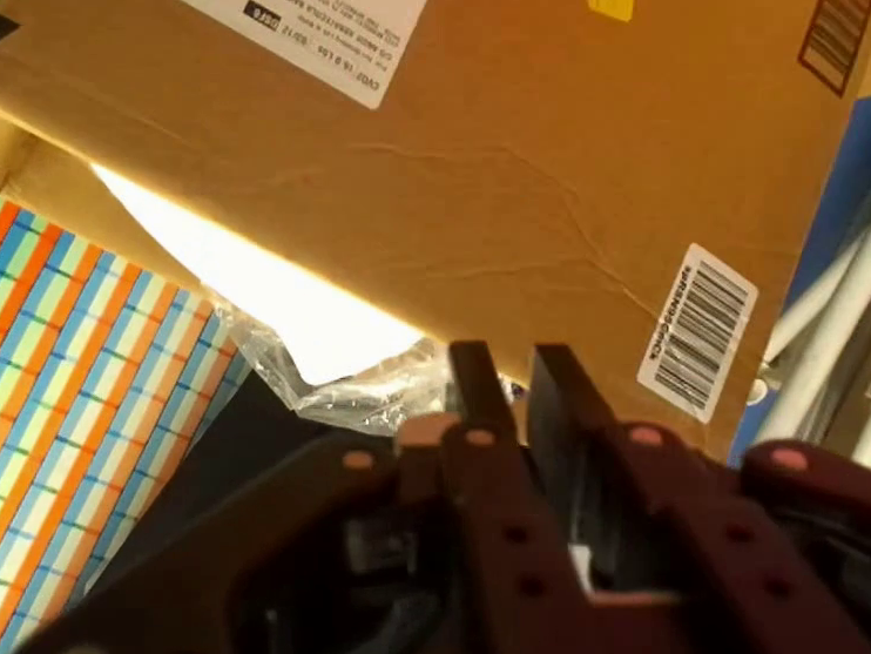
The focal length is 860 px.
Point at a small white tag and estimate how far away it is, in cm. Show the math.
Pixel: (713, 295)
Edges: (670, 402), (726, 265)
Apparent size = sqrt((726 - 670)^2 + (402 - 265)^2) = 148 px
Actual size: about 7.4 cm
Depth = focal length * actual size / apparent size = 860 * 7.4 / 148 = 43.0 cm
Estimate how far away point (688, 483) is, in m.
0.114
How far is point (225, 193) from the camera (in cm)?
33.9
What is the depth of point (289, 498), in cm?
11.0
